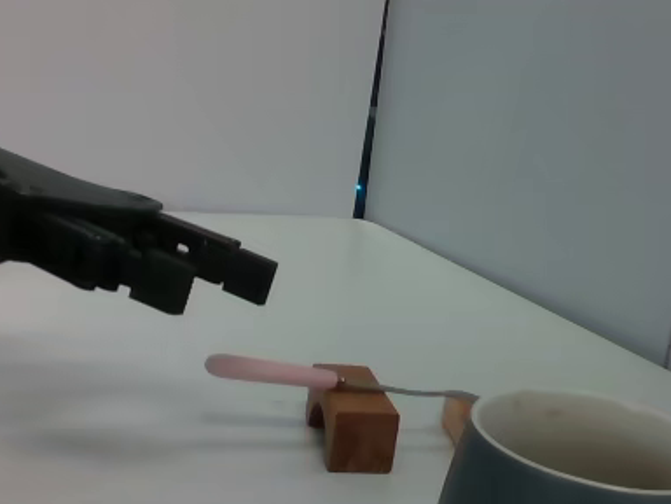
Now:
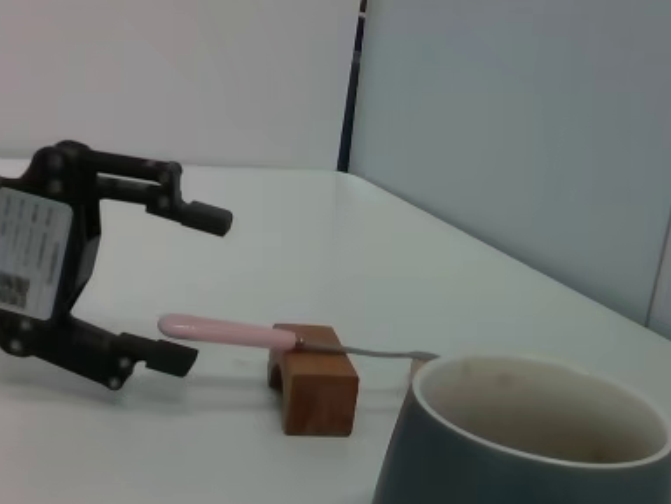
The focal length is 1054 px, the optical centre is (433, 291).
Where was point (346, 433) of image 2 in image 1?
[387, 469]
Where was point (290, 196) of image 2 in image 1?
[310, 243]
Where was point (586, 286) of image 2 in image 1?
[604, 328]
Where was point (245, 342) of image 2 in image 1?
[289, 381]
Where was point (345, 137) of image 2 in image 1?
[361, 185]
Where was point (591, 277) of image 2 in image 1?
[609, 319]
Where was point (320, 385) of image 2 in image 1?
[363, 423]
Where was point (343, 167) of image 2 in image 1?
[359, 214]
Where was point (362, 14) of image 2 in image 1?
[378, 67]
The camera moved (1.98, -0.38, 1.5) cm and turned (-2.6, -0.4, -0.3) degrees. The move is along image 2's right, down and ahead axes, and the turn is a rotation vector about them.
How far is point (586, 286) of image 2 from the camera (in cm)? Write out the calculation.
Same point in image 1: (604, 328)
Lens distortion: small
Corrected for the turn = (604, 328) rotated by (2.6, 0.4, 0.3) degrees = (611, 281)
Parallax in x = 611 − 586 = 25 px
Pixels from centre = 611 − 433 = 178 px
Depth = (focal length × move right − pixels from centre × move ahead) / parallax = (1054 × 1.98 − 178 × 1.5) / 25 = (2086.92 − 267) / 25 = 1819.92 / 25 = 72.8 cm
